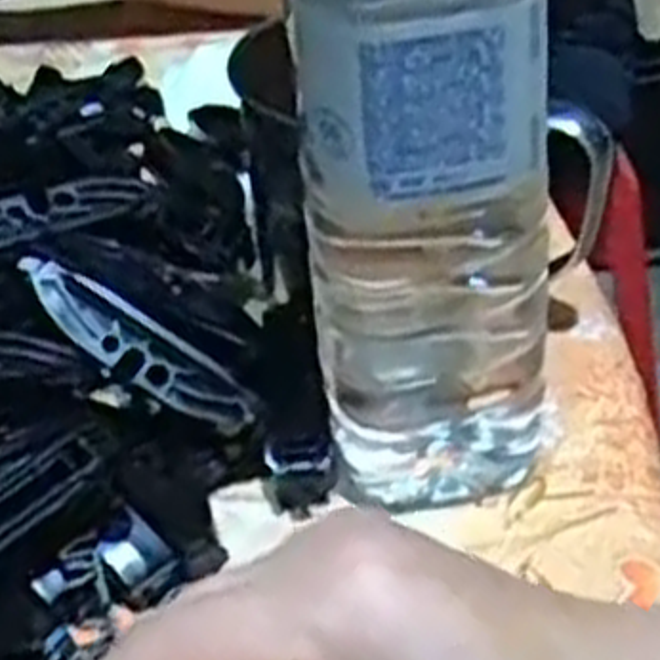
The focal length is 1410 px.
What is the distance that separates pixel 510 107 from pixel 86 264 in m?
0.16

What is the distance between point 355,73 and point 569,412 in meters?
0.15

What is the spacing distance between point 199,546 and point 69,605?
0.04 meters

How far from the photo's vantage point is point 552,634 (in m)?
0.24

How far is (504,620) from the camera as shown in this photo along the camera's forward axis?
0.24 meters

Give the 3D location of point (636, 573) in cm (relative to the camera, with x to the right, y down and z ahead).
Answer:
(8.2, 6.5, 37.5)

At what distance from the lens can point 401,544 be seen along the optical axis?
237mm

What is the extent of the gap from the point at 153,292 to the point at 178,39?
252mm

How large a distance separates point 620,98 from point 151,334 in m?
0.74

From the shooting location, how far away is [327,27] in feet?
1.04

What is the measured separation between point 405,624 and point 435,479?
18.0 cm

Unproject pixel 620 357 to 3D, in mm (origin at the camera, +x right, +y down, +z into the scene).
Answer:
(94, 9, 452)

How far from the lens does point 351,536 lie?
234mm

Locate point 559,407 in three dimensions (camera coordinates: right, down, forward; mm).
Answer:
(71, 24, 432)

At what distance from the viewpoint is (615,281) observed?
1193mm

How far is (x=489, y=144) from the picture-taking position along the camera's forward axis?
0.33m

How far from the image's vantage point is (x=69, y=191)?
18.03 inches

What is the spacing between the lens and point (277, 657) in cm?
22.8
